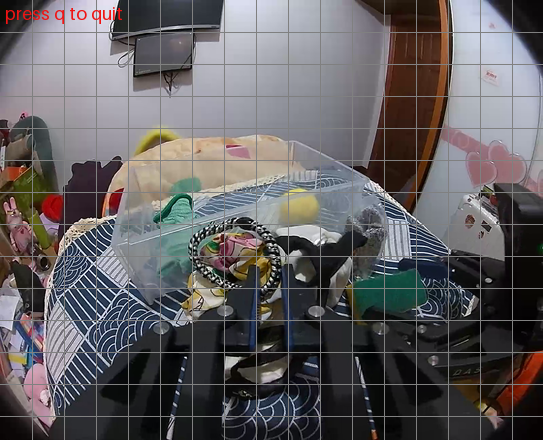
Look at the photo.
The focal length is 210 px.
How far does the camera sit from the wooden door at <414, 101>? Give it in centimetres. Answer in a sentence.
The camera sees the wooden door at <414, 101> at a depth of 139.8 centimeters.
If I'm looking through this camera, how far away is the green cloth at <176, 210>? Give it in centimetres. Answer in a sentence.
The green cloth at <176, 210> is at a depth of 22.0 centimeters.
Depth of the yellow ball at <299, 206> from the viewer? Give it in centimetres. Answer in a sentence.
Seen from the camera, the yellow ball at <299, 206> lies at a depth of 18.0 centimeters.
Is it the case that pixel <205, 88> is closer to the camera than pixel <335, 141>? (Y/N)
Y
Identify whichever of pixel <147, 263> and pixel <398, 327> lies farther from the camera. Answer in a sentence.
Depth comparison of pixel <147, 263> and pixel <398, 327>: the farther is pixel <147, 263>.
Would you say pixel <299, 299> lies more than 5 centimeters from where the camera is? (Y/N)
Y
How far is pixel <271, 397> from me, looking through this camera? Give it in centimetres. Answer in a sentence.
Pixel <271, 397> appears at a camera distance of 10.6 centimeters.
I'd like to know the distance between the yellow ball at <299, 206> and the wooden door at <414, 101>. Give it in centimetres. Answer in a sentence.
The distance separating the yellow ball at <299, 206> and the wooden door at <414, 101> is roughly 210.6 centimeters.
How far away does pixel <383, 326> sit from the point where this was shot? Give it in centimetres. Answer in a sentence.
The camera sees pixel <383, 326> at a depth of 6.5 centimeters.
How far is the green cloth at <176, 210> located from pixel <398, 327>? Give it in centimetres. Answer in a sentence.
The segment joining the green cloth at <176, 210> and pixel <398, 327> has a length of 23.7 centimeters.
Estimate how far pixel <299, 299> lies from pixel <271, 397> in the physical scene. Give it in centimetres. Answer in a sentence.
The distance separating pixel <271, 397> and pixel <299, 299> is roughly 9.1 centimeters.
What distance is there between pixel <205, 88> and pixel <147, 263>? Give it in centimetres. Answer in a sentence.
Pixel <205, 88> and pixel <147, 263> are 143.0 centimeters apart.
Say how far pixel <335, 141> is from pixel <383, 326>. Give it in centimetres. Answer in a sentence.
The actual distance between pixel <335, 141> and pixel <383, 326> is close to 210.4 centimeters.
